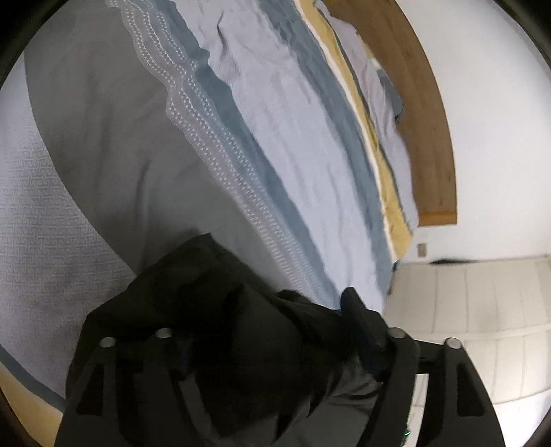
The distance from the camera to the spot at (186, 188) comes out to 20.4cm.
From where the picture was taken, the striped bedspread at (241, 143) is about 26.5cm away.
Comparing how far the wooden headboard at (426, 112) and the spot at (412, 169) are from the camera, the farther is the spot at (412, 169).
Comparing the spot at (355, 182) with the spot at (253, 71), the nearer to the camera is the spot at (253, 71).
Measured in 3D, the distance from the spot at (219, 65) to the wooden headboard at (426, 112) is 128.6cm.
